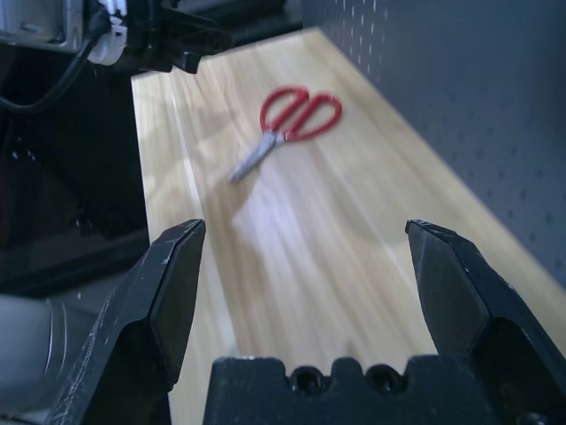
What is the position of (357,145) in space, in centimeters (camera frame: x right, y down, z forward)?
(8.3, -6.9, 36.6)

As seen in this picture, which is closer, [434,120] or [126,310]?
[126,310]

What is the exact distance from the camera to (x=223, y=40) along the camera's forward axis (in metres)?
0.30

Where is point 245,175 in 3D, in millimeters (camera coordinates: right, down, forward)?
(-34, -36, 355)

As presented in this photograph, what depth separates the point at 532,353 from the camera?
69 mm

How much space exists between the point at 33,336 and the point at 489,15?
0.44 metres

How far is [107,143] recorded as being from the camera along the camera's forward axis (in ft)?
2.67

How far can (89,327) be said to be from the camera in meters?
0.35

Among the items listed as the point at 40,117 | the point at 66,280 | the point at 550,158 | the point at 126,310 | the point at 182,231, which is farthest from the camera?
the point at 66,280

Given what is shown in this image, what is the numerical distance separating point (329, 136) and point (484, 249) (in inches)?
7.35

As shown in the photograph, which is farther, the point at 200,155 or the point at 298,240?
the point at 200,155

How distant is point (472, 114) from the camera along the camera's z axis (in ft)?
0.92

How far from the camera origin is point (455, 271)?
0.303ft

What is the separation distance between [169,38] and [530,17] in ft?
0.82

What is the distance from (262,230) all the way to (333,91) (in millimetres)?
219

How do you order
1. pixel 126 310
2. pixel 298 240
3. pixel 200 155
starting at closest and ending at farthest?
pixel 126 310
pixel 298 240
pixel 200 155

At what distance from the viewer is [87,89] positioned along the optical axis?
0.71m

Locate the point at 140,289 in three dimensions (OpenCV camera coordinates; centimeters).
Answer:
(-3.4, 1.9, 8.5)

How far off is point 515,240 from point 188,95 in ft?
1.29

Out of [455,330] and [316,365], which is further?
[316,365]

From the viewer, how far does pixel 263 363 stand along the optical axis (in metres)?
0.06

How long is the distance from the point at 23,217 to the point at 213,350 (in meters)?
1.24

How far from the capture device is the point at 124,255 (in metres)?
0.95
